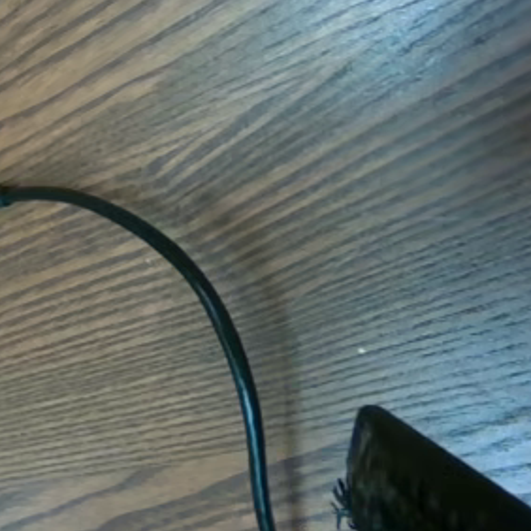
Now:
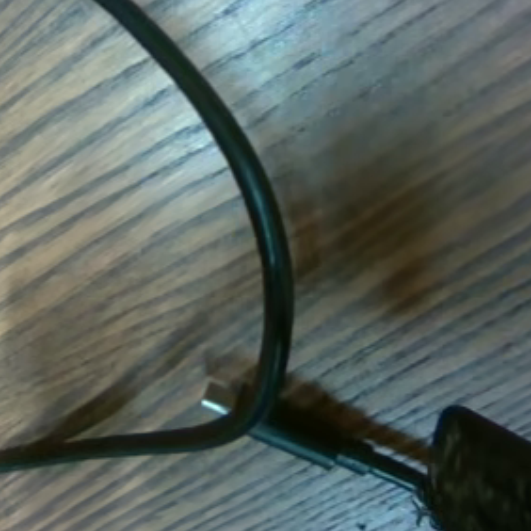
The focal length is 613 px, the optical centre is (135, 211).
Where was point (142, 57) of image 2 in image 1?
out of view
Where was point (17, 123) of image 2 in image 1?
out of view
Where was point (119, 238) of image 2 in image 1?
out of view
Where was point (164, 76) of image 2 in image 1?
out of view
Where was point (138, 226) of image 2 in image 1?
out of view
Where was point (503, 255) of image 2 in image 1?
out of view
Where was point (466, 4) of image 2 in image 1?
out of view
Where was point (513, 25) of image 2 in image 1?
out of view
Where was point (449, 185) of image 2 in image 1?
out of view
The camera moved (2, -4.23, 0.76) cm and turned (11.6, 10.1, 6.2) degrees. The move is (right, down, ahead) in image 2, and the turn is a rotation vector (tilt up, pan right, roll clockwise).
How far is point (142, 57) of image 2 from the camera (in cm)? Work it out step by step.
Same point in image 1: out of view, so can't triangulate
Depth by eye ~ 13.3 cm
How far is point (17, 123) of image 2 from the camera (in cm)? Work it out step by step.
Same point in image 1: out of view, so can't triangulate
Depth by eye ~ 14.4 cm
